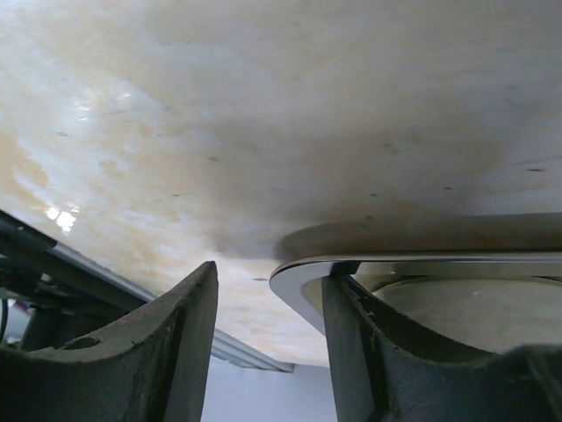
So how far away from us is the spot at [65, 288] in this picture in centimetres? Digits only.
21.3

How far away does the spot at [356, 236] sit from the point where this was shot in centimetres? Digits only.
12.5

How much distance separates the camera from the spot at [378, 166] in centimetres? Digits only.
9.1

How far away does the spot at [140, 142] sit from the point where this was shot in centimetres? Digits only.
9.6

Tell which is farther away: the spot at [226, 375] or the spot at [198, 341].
spot at [226, 375]

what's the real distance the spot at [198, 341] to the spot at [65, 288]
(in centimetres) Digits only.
14.3

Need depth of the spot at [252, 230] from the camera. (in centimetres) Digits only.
13.3

